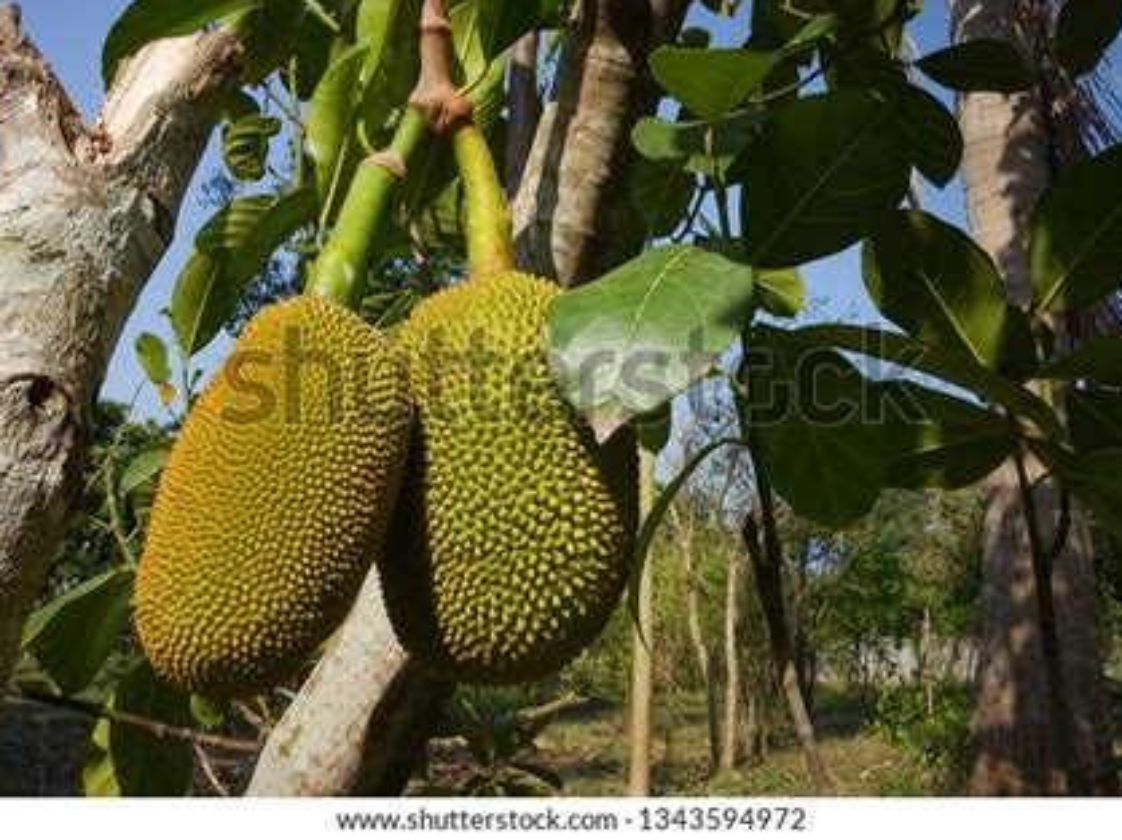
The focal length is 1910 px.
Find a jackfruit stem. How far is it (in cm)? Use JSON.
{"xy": [363, 218], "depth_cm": 164.6}
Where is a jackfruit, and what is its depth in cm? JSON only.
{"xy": [503, 497], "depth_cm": 152.6}
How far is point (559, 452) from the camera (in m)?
1.531
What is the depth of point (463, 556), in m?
1.526
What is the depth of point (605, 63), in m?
1.746
